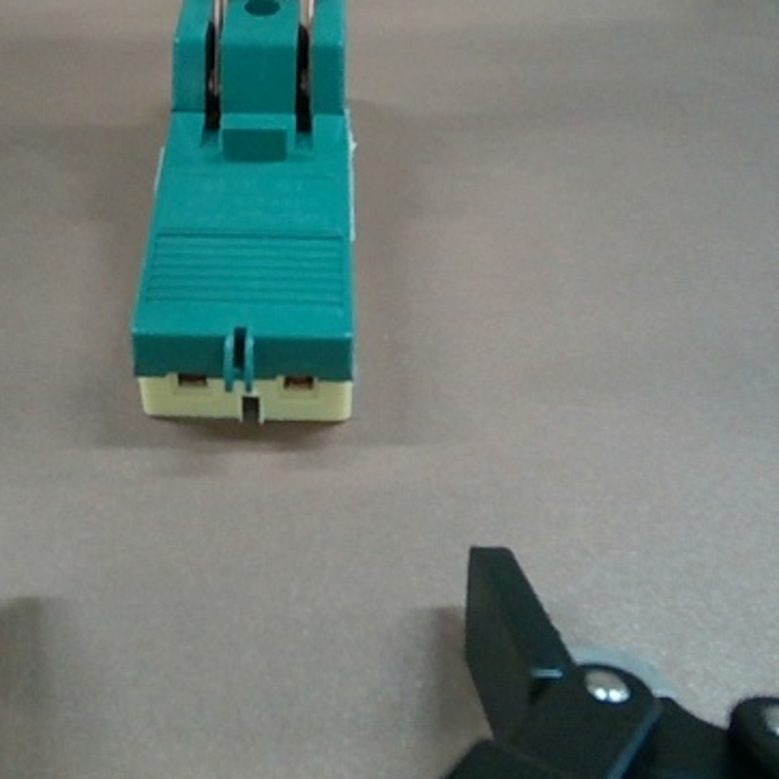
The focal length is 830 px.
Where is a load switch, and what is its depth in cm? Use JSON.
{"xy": [247, 234], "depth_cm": 17.5}
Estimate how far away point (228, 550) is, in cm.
15.8
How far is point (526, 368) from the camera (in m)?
0.187
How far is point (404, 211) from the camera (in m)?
0.224
